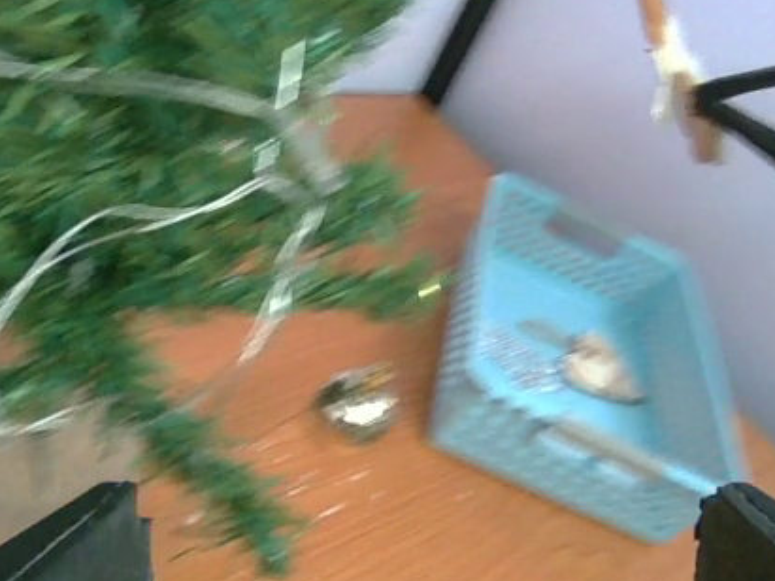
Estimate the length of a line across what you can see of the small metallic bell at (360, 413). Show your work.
Real span ≈ 3.1 cm
Edges: (351, 369), (366, 440)
Span in pixels = √((366 - 351)² + (440 - 369)²) = 73 px
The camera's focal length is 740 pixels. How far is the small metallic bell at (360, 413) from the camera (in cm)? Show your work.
Distance from the camera = focal length · real span / span in pixels = 740 · 3.1 / 73 = 31.4 cm
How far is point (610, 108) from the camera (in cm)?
85.0
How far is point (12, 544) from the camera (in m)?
0.07
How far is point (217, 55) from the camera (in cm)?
18.4
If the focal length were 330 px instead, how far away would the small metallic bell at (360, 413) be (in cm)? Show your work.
Distance from the camera = focal length · real span / span in pixels = 330 · 3.1 / 73 = 14.0 cm
